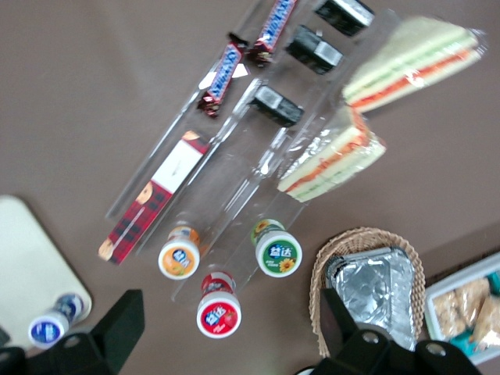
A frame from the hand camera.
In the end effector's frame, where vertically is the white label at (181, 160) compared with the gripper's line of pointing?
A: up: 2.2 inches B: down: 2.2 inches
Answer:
A
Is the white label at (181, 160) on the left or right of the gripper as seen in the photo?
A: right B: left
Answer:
B
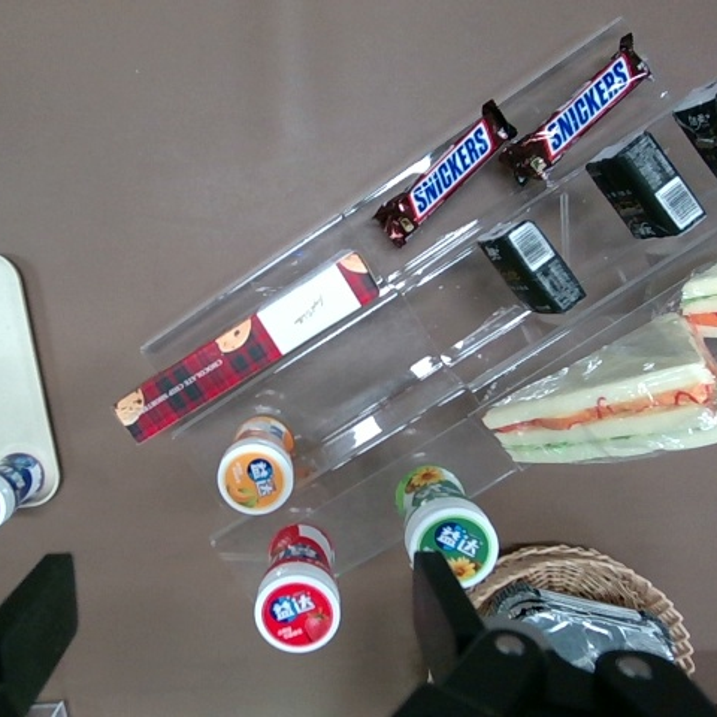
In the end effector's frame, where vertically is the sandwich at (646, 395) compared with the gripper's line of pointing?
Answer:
up: 0.4 inches
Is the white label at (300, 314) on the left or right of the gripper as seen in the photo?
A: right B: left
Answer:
A
